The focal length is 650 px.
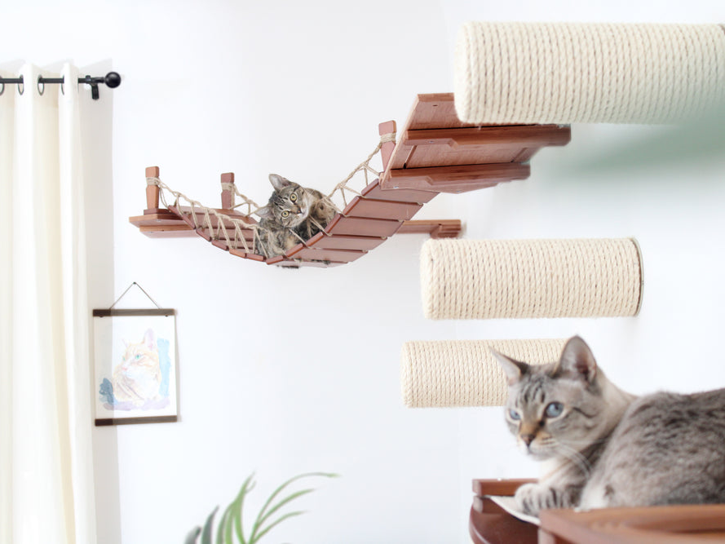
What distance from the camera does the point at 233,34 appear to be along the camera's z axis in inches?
89.9

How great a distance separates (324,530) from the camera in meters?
2.23

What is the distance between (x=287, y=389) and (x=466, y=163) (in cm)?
116

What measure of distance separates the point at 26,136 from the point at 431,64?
54.0 inches

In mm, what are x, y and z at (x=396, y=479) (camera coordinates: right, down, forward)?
(120, 725, 2269)

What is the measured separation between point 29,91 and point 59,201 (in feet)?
1.16

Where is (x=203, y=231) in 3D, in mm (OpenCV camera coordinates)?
(-440, -113, 1806)

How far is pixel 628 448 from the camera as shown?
57cm

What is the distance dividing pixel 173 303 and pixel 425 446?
101 centimetres

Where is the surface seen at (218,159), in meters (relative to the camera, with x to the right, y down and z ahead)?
(-0.50, -0.39, 2.27)

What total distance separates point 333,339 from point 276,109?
830 millimetres

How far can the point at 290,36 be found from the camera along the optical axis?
7.55 feet

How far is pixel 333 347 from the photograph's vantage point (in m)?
2.27

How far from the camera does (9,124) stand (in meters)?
2.13

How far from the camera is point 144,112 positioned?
2258mm

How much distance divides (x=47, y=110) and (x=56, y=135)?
0.08 meters

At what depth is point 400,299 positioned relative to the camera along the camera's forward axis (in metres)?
2.30

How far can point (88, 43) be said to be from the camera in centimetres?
225
